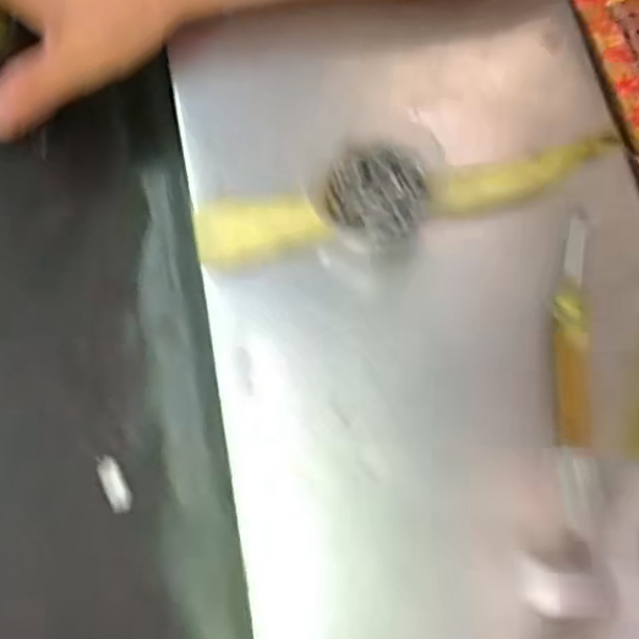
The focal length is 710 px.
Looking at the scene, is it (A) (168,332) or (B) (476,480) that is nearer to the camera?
(B) (476,480)

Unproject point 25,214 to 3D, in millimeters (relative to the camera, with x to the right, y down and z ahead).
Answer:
(-165, -59, 401)

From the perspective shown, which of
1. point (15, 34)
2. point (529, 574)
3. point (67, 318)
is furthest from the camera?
point (67, 318)

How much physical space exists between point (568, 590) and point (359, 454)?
0.10 metres

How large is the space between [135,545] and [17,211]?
191 mm

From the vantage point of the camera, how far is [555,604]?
12.12 inches

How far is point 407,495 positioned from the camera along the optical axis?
33.4 centimetres

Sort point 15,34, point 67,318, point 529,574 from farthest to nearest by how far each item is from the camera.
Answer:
point 67,318 → point 15,34 → point 529,574

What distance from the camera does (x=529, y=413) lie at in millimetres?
333

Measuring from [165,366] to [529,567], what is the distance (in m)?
0.21

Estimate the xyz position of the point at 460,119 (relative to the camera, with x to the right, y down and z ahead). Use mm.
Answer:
(75, -106, 367)

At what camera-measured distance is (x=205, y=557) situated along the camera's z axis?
1.248ft

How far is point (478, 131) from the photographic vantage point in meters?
0.36

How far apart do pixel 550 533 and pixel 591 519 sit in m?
0.02

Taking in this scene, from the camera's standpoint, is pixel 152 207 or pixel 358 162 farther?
pixel 152 207

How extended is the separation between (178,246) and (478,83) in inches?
7.50

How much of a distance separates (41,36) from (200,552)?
0.28 metres

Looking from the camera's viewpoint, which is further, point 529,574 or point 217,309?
point 217,309

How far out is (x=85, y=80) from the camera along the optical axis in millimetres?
363

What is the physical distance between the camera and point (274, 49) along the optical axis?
14.91 inches

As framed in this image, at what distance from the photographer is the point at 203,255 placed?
35.9 cm

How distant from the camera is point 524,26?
0.37 meters

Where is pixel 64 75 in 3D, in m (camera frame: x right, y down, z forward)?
(-0.130, -0.125, 0.357)
